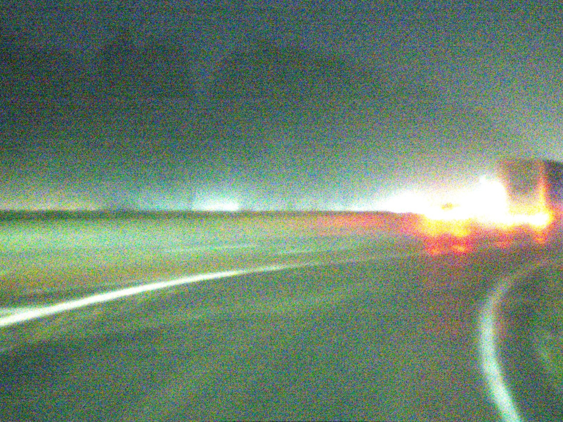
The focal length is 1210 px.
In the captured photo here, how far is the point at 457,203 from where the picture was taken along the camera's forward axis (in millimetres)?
65979

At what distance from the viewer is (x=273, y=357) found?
441 inches

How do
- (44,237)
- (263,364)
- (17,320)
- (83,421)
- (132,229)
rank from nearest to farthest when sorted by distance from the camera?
(83,421) < (263,364) < (17,320) < (44,237) < (132,229)

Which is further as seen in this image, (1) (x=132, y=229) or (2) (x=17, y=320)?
(1) (x=132, y=229)

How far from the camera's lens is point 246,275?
23.1 m

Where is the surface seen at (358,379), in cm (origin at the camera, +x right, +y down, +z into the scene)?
(65, 141, 1019)

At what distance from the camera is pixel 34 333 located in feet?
40.3

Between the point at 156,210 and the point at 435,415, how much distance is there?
40290 mm

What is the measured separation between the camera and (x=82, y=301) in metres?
16.4

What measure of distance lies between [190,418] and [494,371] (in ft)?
11.7

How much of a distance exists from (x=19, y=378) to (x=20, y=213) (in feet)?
103

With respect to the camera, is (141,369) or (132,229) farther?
(132,229)

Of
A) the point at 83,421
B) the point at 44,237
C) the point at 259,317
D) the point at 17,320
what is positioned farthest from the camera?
the point at 44,237

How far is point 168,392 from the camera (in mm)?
9000

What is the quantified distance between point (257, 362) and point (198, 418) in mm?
2715

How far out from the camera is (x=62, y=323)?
46.1 feet

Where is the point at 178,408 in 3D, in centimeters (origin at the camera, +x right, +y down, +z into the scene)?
(-72, 137, 847)

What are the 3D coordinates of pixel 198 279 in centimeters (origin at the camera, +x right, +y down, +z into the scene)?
(-144, 119, 2099)

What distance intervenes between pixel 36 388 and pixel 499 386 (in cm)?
379

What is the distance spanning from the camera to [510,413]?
28.6 feet

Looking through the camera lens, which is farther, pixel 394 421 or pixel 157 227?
pixel 157 227

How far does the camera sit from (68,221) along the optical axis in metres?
40.0

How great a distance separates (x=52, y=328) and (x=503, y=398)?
5.89 metres
